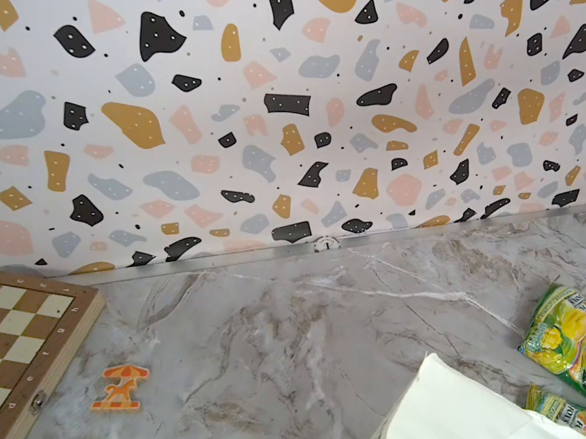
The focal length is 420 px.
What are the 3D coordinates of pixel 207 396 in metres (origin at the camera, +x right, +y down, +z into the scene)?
(-0.087, 0.178, 0.467)

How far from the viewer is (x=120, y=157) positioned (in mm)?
507

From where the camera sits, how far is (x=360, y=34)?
457 mm

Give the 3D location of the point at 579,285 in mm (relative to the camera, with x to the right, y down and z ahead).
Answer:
(433, 93, 564)

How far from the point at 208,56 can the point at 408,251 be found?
1.174 feet

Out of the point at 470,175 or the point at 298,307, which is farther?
the point at 470,175

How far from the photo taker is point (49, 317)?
0.502 metres

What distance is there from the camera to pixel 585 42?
0.502m

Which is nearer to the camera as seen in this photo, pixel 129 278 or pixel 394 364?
pixel 394 364

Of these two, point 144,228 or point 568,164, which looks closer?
point 144,228

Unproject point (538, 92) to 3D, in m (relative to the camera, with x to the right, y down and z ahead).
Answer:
(0.341, -0.166, 0.541)

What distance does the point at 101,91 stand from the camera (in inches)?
17.98

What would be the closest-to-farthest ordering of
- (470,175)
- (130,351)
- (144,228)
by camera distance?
(130,351) → (144,228) → (470,175)

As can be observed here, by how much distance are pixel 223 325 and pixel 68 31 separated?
313 millimetres

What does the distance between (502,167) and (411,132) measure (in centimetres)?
18.7

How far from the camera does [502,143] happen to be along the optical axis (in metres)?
0.591

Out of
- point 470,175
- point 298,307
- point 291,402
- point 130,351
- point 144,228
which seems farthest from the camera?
point 470,175

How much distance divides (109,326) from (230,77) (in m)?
0.299

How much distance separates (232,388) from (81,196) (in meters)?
0.265

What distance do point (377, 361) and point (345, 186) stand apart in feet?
0.750

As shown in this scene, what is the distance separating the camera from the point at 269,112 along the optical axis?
50.0cm

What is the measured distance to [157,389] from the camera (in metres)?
0.475

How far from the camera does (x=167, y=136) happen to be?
0.500 metres
